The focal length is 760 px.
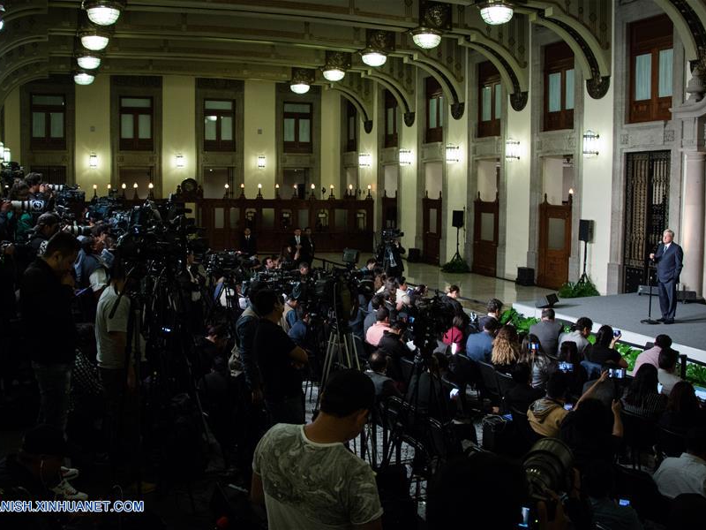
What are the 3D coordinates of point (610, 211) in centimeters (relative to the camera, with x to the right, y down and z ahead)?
(524, -109, 1551)

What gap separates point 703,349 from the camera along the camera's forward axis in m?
9.56

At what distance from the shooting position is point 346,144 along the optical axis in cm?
3021

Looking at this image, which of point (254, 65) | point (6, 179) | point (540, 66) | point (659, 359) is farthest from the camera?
point (254, 65)

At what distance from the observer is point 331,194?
27710 mm

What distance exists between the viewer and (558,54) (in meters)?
17.6

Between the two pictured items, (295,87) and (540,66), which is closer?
(540,66)

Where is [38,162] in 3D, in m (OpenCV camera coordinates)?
(-11.38, -3.69, 27.73)

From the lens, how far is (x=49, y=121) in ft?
92.0

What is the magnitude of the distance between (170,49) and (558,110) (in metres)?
11.4

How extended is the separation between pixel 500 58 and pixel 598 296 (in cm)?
690

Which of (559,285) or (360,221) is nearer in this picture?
(559,285)

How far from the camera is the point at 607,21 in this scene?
15.4 m

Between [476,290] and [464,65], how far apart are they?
7254mm

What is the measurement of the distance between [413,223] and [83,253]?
55.8 ft

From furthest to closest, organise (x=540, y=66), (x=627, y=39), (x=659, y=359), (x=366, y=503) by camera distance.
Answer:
(x=540, y=66) → (x=627, y=39) → (x=659, y=359) → (x=366, y=503)

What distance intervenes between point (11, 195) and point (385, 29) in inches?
430

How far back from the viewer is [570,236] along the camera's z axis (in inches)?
672

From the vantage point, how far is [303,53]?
23.2 meters

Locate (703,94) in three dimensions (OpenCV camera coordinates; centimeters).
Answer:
(589, -285, 1278)

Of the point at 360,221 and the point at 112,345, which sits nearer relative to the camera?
the point at 112,345

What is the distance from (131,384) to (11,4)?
12184 millimetres

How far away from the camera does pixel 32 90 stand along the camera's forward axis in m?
27.7
